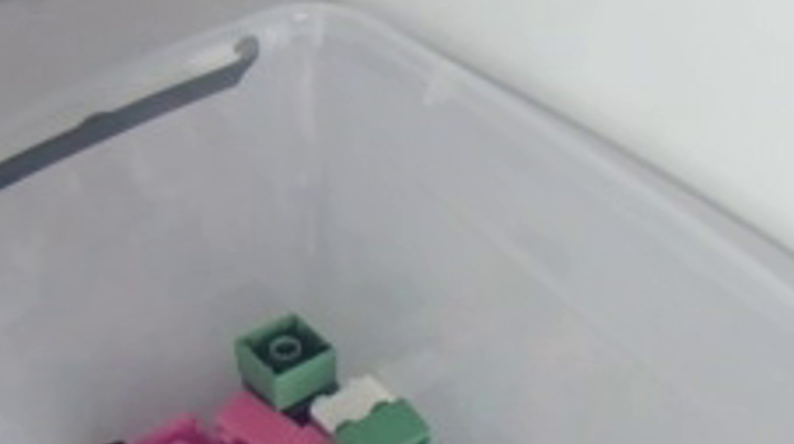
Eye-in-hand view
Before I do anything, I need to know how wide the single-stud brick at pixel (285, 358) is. ~3.7 centimetres
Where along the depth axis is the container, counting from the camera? ~29.7 centimetres
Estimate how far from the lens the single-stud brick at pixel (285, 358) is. ~32.7 centimetres
